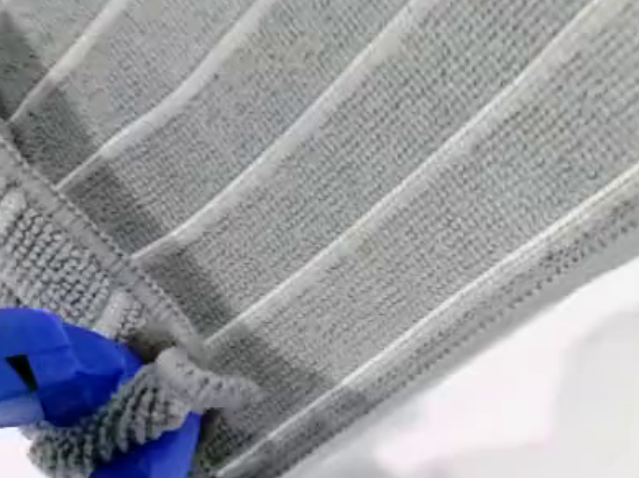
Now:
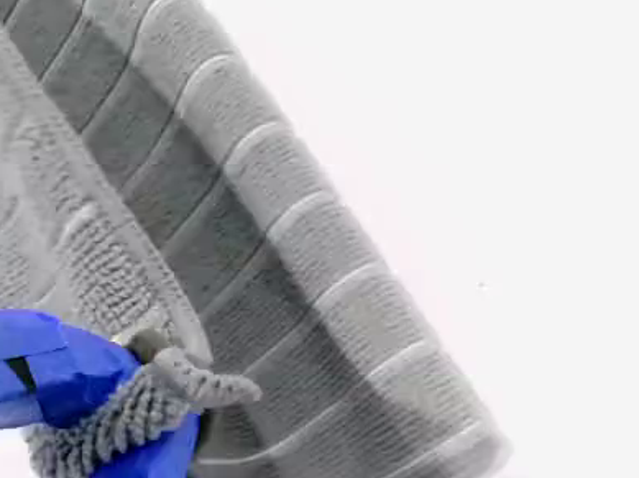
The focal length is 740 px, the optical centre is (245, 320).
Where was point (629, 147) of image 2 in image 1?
out of view
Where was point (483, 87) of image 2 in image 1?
out of view
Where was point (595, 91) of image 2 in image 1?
out of view
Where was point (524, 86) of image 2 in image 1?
out of view
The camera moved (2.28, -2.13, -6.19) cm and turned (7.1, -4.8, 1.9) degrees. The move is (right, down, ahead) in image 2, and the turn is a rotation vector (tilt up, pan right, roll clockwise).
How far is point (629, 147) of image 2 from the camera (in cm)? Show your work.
Same point in image 1: out of view, so can't triangulate
Estimated depth: about 17.3 cm
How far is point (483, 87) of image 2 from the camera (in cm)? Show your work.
Same point in image 1: out of view, so can't triangulate
Estimated depth: about 18.7 cm
